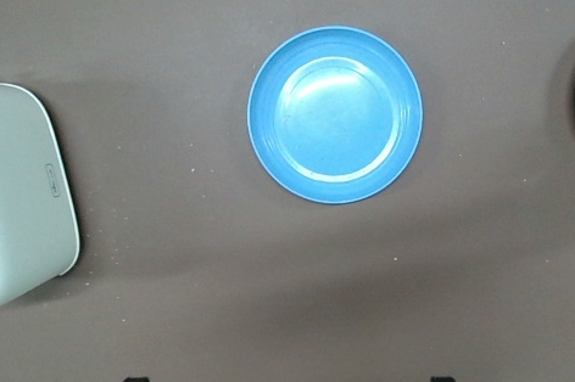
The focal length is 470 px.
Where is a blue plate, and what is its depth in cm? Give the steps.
Position in the image: (335, 112)
Endpoints: (335, 27), (335, 202)
Size in the image = 202 − 27 = 175 px
Physical size ≈ 19.9 cm
Distance = focal length × physical size / size in the image = 470 × 19.9 / 175 = 53.4 cm
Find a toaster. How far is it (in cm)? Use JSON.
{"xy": [3, 220], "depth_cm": 43.6}
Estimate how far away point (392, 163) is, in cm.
55.7
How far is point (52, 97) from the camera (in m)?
0.552
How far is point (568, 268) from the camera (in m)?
0.597
